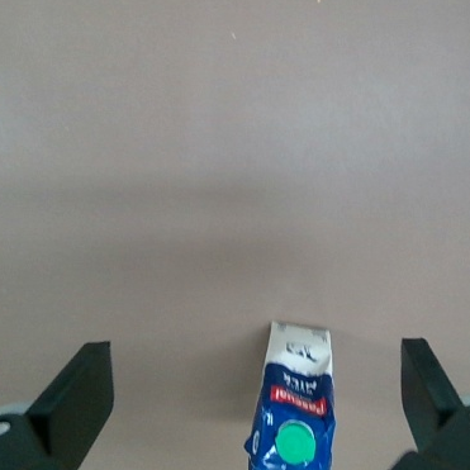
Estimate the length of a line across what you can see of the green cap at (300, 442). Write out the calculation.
Actual span ≈ 3.5 cm
Edges: (275, 442), (314, 442)
Span in the image = 314 − 275 = 39 px
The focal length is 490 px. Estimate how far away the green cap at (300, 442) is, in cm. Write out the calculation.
Distance from the camera = focal length × actual span / span in the image = 490 × 3.5 / 39 = 44.0 cm
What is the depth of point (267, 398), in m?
0.46
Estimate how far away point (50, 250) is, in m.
0.62
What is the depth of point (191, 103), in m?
0.61
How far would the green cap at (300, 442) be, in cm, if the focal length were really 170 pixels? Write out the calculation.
Distance from the camera = focal length × actual span / span in the image = 170 × 3.5 / 39 = 15.3 cm
